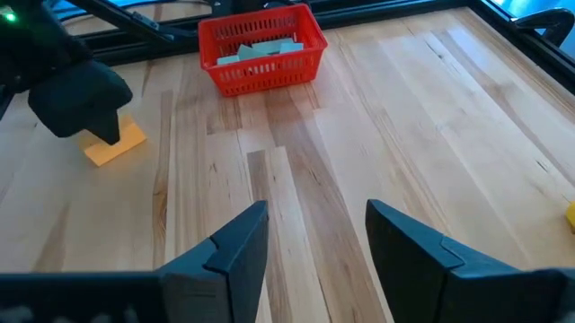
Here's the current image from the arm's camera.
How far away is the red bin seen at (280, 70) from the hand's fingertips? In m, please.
Around 0.293 m
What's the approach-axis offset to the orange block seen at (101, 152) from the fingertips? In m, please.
Around 0.208 m
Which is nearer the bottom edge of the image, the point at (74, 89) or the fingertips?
The fingertips
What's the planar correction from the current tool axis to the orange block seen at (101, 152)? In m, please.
0.224 m to the left; 0.046 m down
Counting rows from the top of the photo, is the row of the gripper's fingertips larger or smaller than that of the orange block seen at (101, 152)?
Larger
